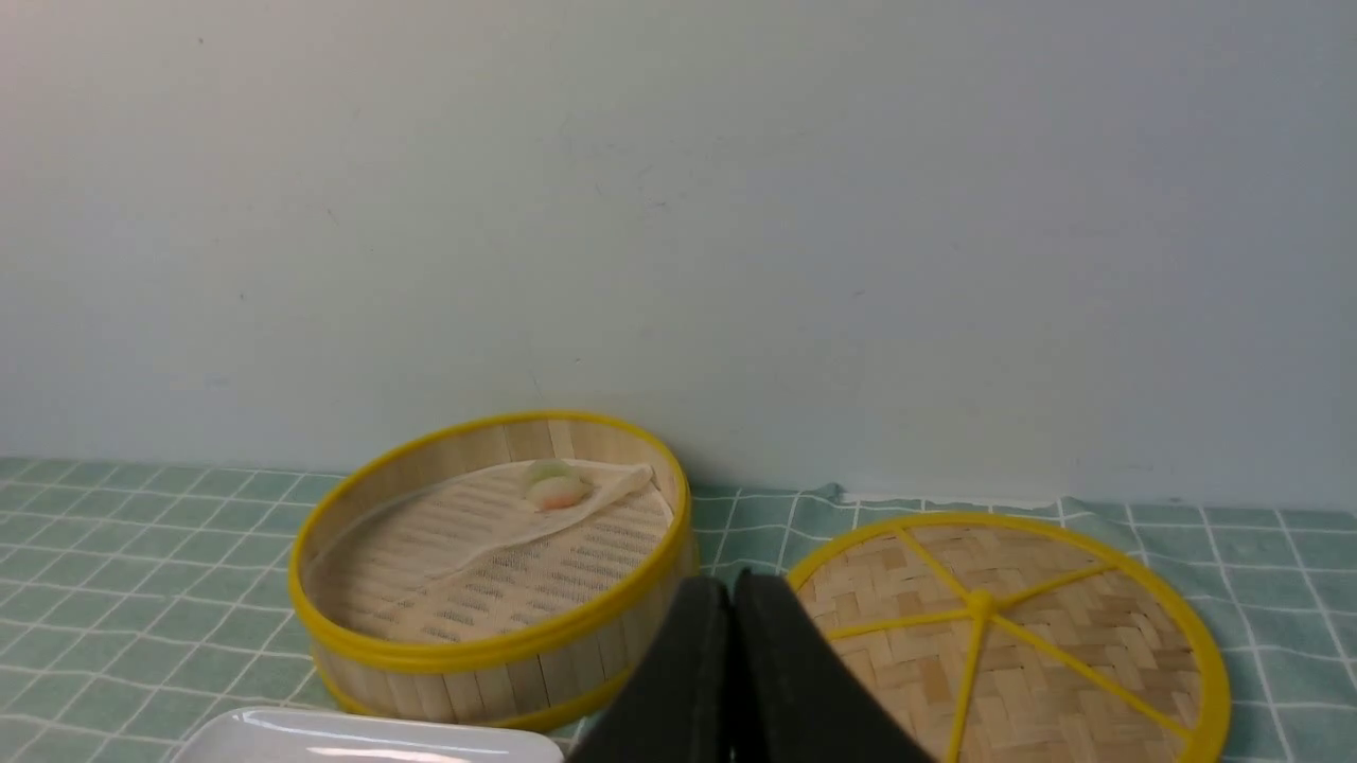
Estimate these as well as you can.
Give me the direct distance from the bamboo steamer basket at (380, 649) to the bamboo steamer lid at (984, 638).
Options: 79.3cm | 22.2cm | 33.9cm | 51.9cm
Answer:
33.9cm
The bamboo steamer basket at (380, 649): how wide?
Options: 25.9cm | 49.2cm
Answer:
25.9cm
